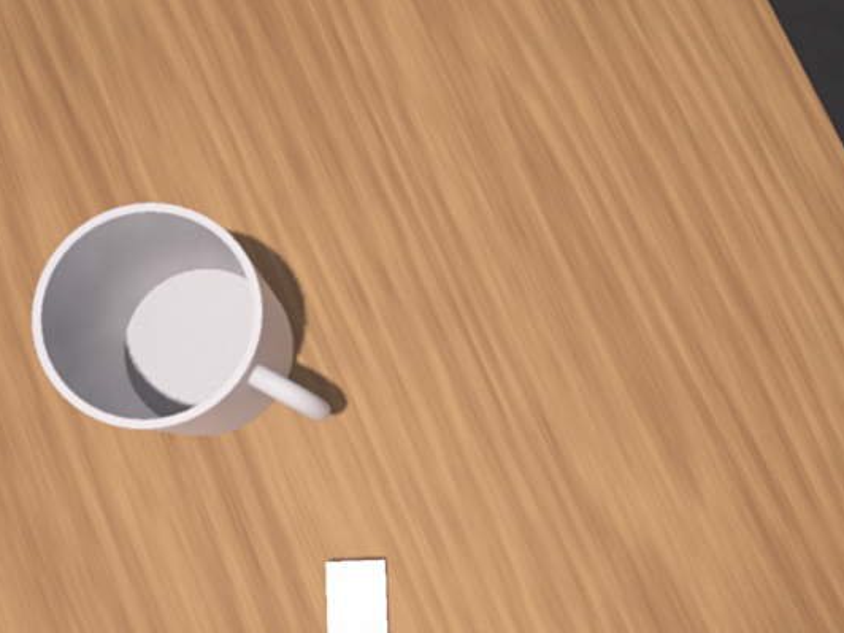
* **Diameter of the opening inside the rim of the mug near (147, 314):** 86 millimetres
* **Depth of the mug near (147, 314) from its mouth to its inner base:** 93 millimetres
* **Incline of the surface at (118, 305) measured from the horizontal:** 90°
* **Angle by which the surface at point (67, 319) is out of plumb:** 0°
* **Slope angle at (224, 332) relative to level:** 0°
